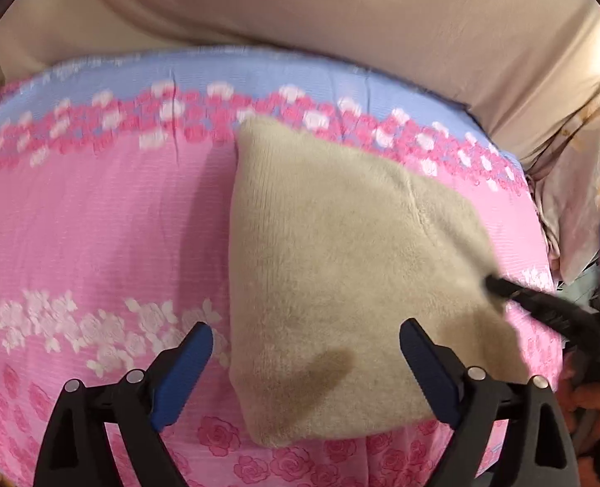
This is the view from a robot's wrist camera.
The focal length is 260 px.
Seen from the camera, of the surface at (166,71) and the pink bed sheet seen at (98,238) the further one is the surface at (166,71).
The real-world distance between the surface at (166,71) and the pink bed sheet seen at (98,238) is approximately eleven inches.
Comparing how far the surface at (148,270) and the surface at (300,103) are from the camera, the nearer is the surface at (148,270).
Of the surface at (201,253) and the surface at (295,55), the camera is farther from the surface at (295,55).
